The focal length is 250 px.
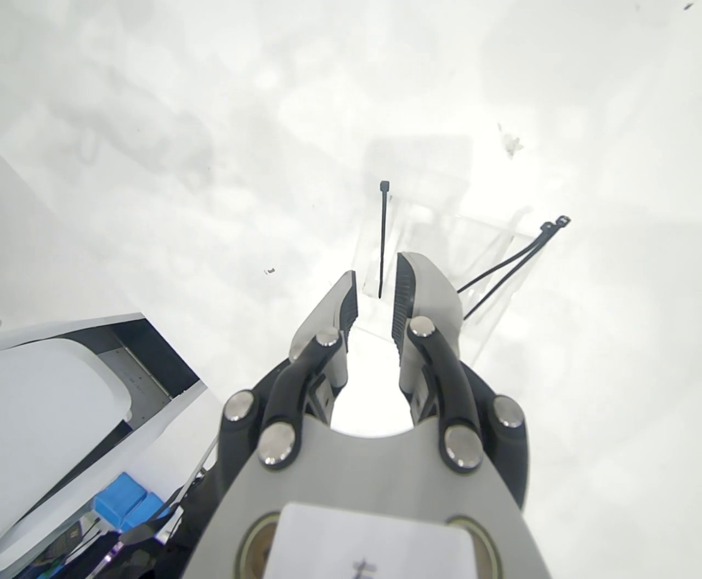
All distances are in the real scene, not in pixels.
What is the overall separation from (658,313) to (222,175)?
32.0 centimetres

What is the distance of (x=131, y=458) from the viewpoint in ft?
1.116

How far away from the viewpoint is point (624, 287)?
14.7 cm

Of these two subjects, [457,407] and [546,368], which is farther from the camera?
[546,368]

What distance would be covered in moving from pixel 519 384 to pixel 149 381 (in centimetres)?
77.7

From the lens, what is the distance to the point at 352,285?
11.1 centimetres

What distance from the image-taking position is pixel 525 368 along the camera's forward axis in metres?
0.181

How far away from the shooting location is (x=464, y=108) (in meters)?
0.142

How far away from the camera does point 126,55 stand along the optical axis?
0.193 m

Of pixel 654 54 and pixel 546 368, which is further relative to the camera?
pixel 546 368

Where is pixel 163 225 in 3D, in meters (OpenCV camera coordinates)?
(-0.208, -0.045, 0.244)

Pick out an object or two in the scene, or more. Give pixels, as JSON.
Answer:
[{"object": "clear plastic holder", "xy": [483, 240]}, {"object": "black zip tie", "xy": [382, 236]}]

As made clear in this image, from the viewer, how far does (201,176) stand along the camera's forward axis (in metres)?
0.211

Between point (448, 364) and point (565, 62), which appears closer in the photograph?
point (448, 364)

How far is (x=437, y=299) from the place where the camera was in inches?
3.77

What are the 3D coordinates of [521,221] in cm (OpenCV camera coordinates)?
(9.3, -3.1, 15.2)

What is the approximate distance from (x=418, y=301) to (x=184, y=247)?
0.258 m

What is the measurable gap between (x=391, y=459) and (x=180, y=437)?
2.837 meters
